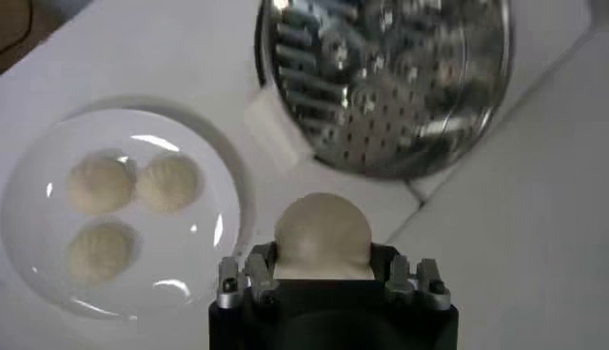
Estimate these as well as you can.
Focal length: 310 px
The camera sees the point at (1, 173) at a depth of 16.8 in.
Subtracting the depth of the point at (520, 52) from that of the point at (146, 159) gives -6.1 in.
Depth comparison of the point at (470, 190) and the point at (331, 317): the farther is the point at (470, 190).
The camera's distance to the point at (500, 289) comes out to 15.7 in.
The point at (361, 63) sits 15.4 in from the camera.
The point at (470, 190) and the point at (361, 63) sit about 13.9 in from each other.
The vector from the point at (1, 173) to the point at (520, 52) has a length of 35.8 in.
